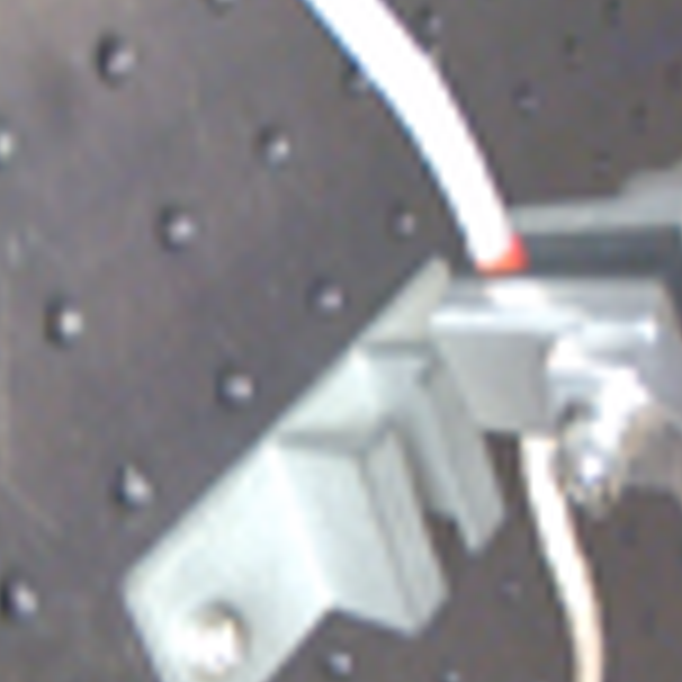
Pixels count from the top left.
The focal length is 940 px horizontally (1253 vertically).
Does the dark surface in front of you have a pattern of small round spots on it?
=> Yes, small round spots are spread across the dark surface.
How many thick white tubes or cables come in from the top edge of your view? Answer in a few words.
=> Just one.
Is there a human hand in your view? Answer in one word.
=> No
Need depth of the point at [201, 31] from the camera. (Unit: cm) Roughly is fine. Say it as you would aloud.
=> Seventeen centimetres.
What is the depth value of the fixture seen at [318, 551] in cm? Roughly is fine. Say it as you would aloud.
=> Eighteen centimetres.
